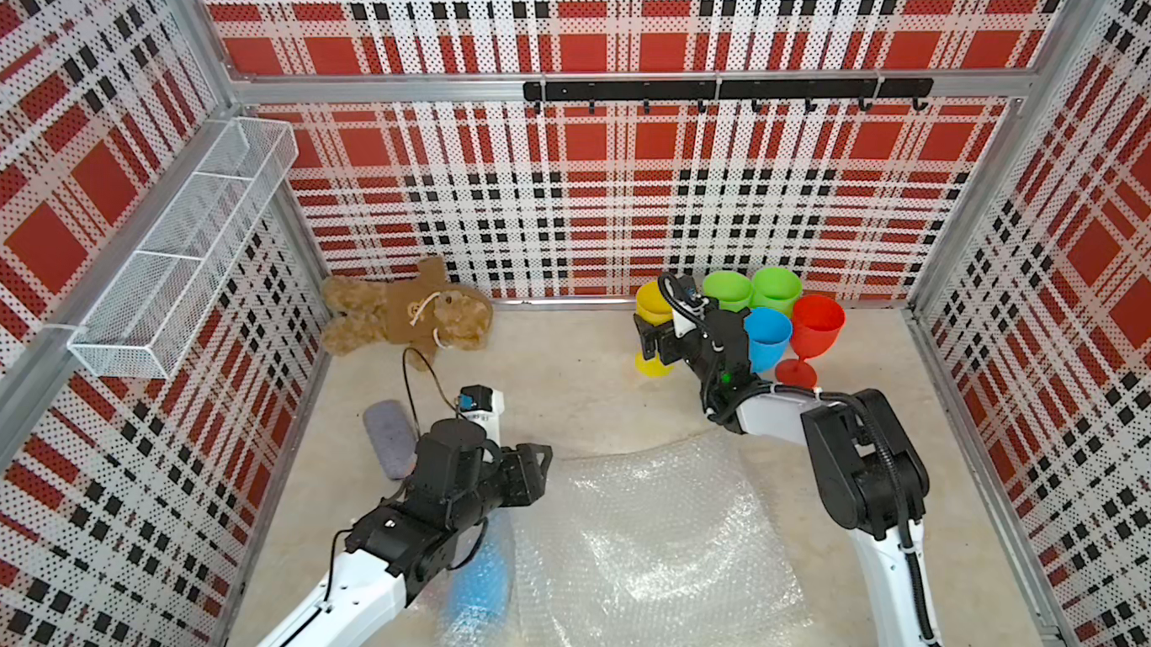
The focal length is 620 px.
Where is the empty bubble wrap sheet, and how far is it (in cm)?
(667, 555), 86.9 cm
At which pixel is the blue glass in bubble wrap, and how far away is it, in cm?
(477, 596), 78.7 cm
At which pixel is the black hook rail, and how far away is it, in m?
(755, 90), 0.900 m
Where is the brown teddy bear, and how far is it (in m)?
(424, 314), 1.114 m
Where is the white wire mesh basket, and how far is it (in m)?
(131, 324), 0.697 m
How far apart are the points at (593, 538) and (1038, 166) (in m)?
0.876
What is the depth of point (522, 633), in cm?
82.0
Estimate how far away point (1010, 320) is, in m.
1.010
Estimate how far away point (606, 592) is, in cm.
83.6
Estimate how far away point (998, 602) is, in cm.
87.1
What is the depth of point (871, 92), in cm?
90.4
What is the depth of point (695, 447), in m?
0.977
